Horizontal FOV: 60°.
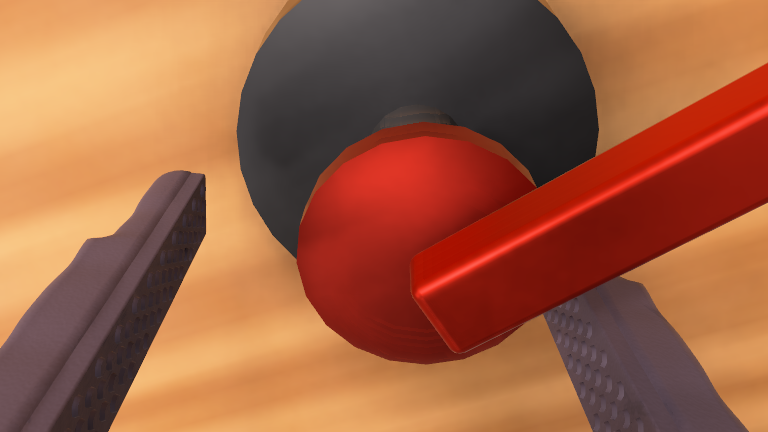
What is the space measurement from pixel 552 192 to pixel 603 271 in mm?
14

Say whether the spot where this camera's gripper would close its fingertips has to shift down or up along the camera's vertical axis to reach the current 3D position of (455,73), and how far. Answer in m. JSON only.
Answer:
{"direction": "up", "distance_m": 0.036}

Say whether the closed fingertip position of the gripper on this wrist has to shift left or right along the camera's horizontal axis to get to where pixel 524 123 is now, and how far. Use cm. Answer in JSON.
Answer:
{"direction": "right", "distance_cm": 4.0}

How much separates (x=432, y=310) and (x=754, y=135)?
0.166 feet

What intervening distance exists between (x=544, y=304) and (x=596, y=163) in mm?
23

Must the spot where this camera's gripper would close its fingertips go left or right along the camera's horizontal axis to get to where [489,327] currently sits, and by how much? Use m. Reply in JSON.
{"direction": "right", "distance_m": 0.020}

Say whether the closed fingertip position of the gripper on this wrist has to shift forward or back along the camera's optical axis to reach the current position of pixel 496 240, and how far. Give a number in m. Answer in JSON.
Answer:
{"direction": "back", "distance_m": 0.071}

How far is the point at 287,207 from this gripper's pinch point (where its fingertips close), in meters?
0.027

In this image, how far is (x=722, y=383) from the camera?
0.243 meters

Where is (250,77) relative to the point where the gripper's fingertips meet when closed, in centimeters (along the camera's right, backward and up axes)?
(-3.0, -0.1, 3.6)

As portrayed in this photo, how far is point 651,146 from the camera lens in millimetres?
94

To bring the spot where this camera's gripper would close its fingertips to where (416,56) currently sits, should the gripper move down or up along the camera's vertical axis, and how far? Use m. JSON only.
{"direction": "up", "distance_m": 0.040}

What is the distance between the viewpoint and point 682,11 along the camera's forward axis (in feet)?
0.614

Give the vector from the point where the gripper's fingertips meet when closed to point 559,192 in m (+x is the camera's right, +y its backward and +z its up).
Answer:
(0.030, 0.070, 0.004)

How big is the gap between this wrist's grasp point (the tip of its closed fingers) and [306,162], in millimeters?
24

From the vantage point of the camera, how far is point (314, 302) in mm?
126

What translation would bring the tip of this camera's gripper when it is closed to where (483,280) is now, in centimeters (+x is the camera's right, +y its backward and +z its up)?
(1.9, 7.0, -0.9)

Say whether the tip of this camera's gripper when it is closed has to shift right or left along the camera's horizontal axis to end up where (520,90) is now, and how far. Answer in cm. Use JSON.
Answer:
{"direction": "right", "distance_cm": 3.8}

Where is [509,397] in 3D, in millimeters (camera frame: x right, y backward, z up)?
(47, -248, -68)

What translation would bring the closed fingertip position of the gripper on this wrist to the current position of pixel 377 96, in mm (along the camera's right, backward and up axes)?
(2, 0, 31)
